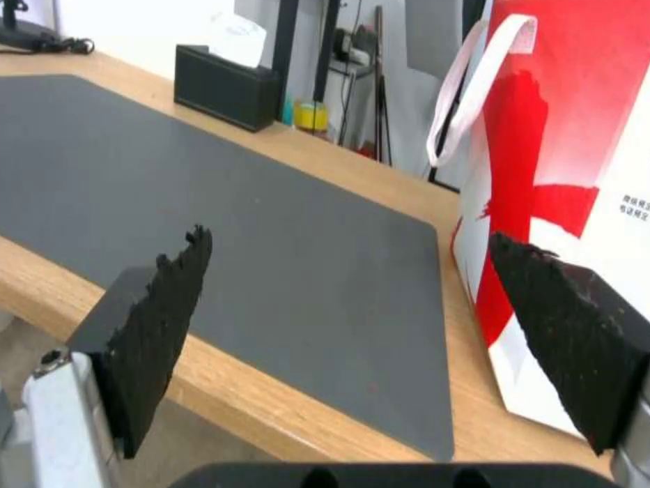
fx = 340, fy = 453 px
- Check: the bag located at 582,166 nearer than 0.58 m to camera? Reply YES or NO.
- YES
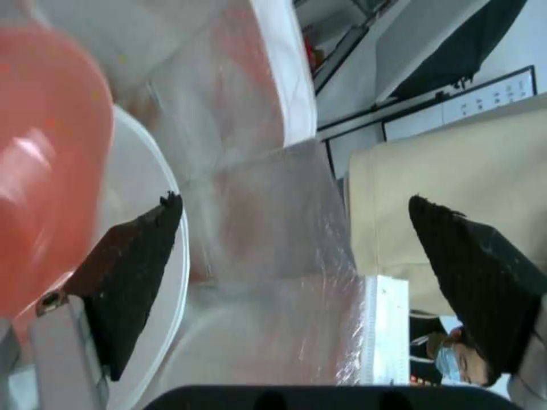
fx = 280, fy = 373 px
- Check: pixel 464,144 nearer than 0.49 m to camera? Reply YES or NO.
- NO
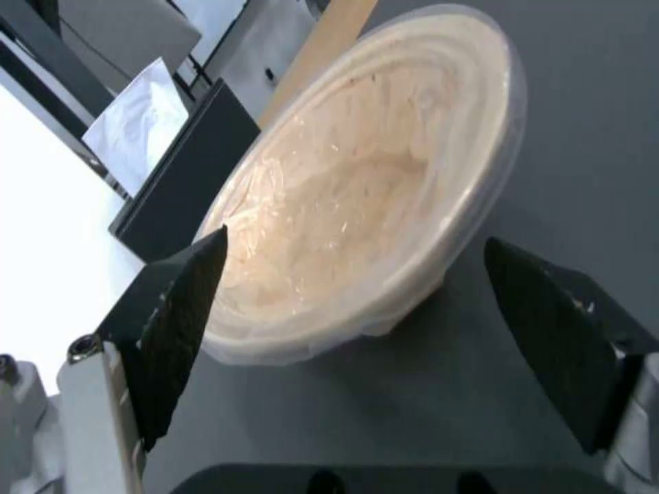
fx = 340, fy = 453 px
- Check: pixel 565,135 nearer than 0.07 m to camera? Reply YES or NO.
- NO
